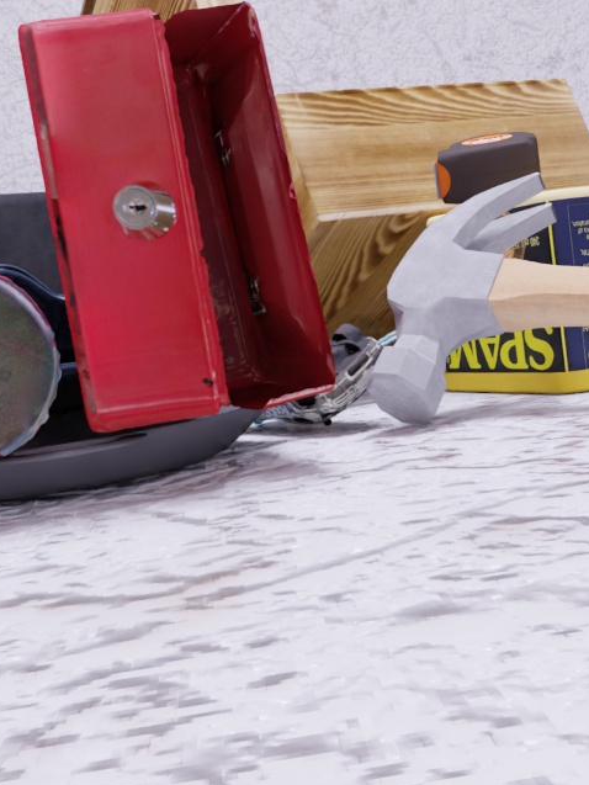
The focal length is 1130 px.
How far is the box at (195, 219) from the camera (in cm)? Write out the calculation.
Edges: (139, 10), (215, 414)
Actual size ~ 16.9 cm
Size in the image = sqrt((215 - 139)**2 + (414 - 10)**2) = 411 px
Distance from the camera = focal length * actual size / size in the image = 1130 * 16.9 / 411 = 46.5 cm
